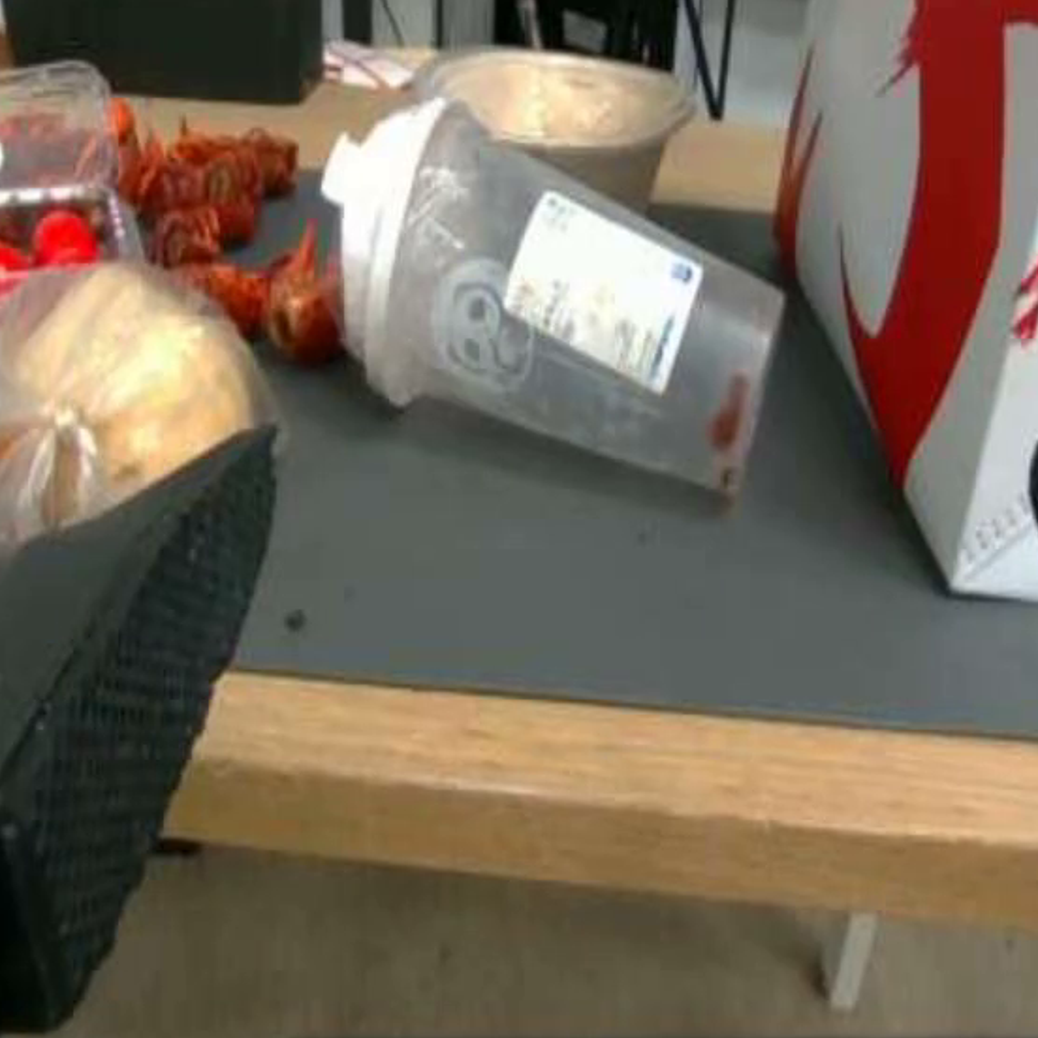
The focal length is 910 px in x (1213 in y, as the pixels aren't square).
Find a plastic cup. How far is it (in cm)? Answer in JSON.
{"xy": [510, 294], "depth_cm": 31.2}
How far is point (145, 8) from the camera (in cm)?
71.2
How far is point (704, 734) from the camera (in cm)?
23.8
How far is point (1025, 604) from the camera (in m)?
0.29
